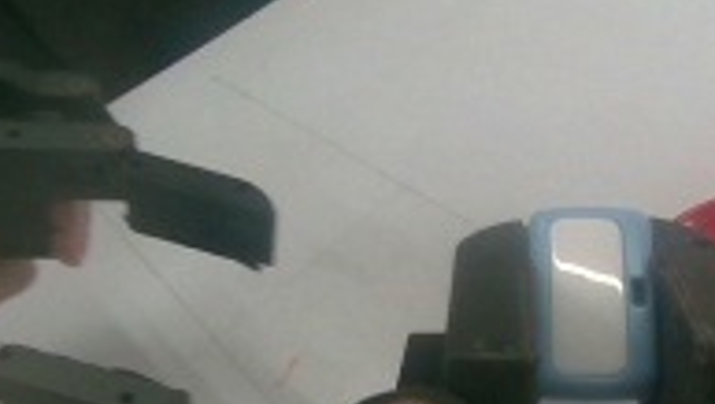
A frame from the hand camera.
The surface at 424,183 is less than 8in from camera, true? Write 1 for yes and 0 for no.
0
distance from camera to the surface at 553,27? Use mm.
Somewhere near 370mm.
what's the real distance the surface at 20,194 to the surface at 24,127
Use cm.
They're about 1.7cm apart.
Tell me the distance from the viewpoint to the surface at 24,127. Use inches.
The camera is 8.6in from the surface at 24,127.
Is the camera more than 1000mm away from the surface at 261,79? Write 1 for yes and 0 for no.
0
